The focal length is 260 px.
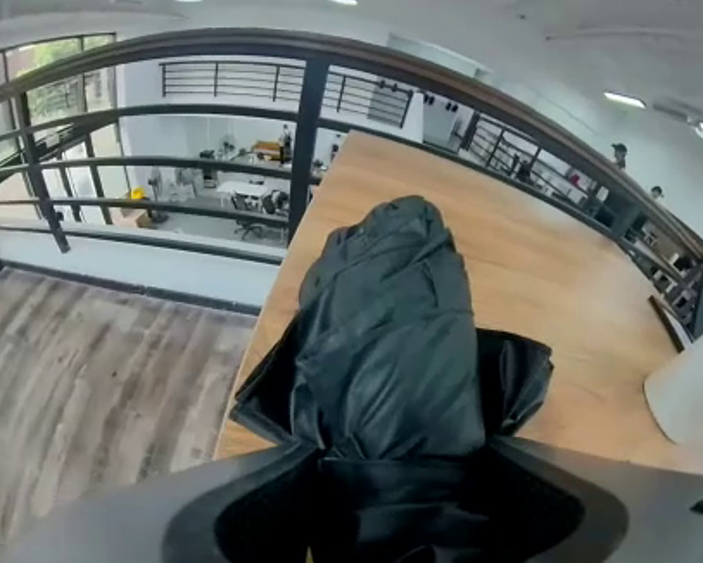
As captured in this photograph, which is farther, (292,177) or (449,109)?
(449,109)

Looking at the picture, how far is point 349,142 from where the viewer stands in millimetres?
545

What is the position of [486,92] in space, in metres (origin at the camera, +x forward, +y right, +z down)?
(0.604, 0.352, -0.548)

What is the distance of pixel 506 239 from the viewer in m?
0.361

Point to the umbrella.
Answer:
(403, 346)

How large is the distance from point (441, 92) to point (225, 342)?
1085mm

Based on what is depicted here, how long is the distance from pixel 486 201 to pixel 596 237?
20.87 inches

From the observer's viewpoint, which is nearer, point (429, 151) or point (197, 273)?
point (429, 151)

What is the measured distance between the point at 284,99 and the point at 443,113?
13.869 feet

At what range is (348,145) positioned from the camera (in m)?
0.523

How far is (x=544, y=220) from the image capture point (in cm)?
51.7

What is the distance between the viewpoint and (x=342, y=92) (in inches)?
212.12

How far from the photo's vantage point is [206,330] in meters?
0.974

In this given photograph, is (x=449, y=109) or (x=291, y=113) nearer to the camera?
(x=291, y=113)

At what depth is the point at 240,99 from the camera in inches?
216.25

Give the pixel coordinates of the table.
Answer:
(565, 304)

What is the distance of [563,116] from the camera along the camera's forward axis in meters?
4.788

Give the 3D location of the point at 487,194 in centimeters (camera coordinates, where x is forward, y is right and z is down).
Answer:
(51.0, 28.7, -19.7)

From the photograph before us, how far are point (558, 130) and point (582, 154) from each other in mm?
126
